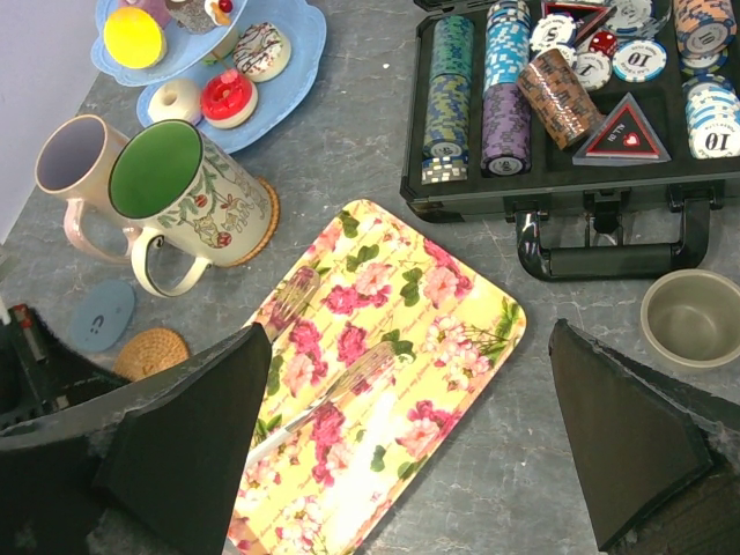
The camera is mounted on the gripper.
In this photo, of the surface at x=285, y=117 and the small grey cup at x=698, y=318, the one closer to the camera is the small grey cup at x=698, y=318.
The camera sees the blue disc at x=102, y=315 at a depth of 23 inches.
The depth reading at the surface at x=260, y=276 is 20 inches.
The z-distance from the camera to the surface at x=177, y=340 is 21 inches.
